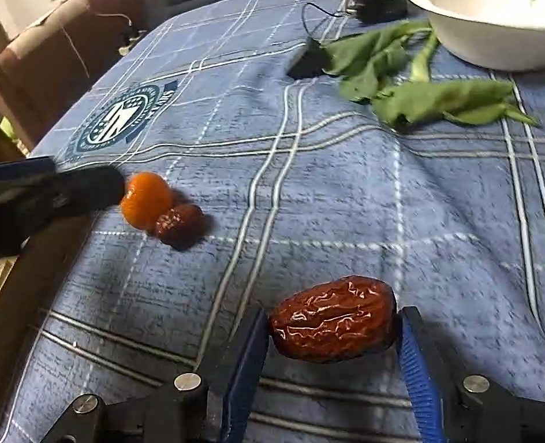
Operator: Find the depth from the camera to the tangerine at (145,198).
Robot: 20 centimeters
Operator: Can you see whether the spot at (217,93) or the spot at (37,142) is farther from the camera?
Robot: the spot at (37,142)
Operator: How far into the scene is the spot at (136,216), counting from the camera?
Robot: 20 centimeters
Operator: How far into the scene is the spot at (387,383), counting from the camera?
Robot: 12 centimeters
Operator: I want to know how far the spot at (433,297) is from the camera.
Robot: 13 centimeters
